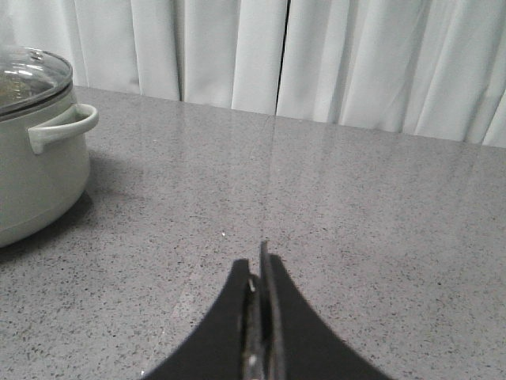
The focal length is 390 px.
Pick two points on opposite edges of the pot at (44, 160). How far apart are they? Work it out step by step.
Physical span ≈ 17.9 cm
Opposite edges: (49, 53), (49, 223)
Apparent span = 223 − 53 = 170 px
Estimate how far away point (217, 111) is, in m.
0.771
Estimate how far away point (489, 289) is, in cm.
38.7
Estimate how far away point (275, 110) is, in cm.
77.5
